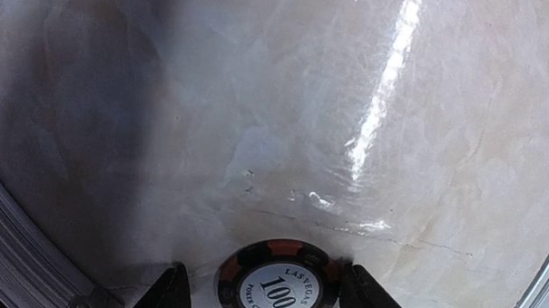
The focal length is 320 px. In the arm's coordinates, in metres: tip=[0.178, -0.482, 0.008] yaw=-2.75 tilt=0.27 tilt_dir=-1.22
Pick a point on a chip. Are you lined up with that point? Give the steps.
Chip: at (279, 286)
Going straight down, the gripper lands at: (264, 282)
Error right in the image ≈ 0.005 m
Error up in the image ≈ -0.002 m
Image right, in the arm's axes = (cos(yaw), sin(yaw)) = (cos(-2.75), sin(-2.75)) = (-0.924, -0.382)
Image up, in the arm's axes = (-sin(yaw), cos(yaw)) = (0.382, -0.924)
Move = error right · image right + error up · image up = 0.005 · (-0.924, -0.382) + (-0.002) · (0.382, -0.924) = (-0.005, 0.000) m
Goal = tip + move = (0.178, -0.482) + (-0.005, 0.000) = (0.173, -0.482) m
Length of the move = √((-0.005)² + 0.000²) = 0.005 m
Lined up (within 0.02 m)? 0.005 < 0.02, so yes
